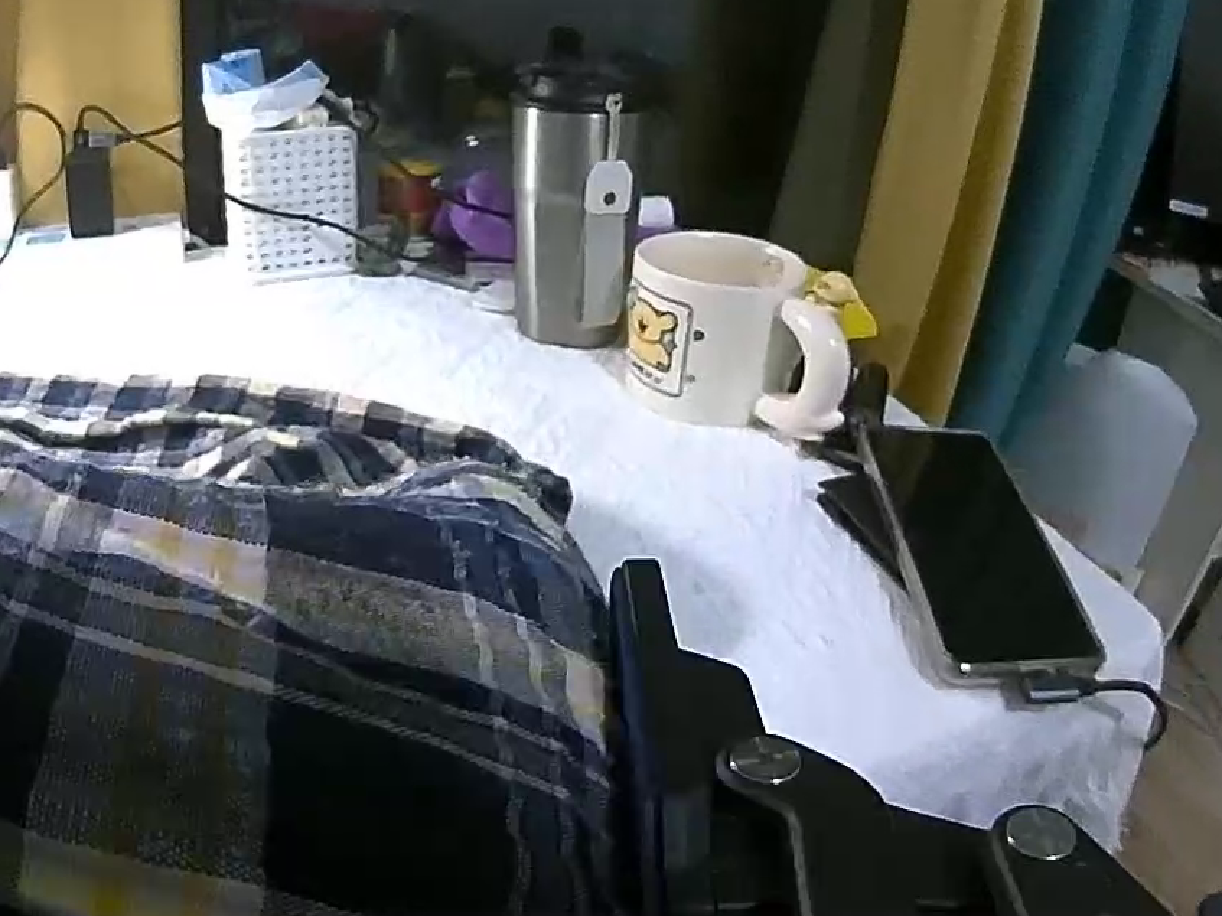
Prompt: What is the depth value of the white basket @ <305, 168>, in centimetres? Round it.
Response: Approximately 61 centimetres

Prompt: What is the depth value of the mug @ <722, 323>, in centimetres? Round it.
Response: Approximately 45 centimetres

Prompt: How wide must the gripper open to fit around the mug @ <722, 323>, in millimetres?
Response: Approximately 119 millimetres

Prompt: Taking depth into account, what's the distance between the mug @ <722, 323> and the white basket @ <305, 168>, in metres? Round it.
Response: Approximately 0.33 metres

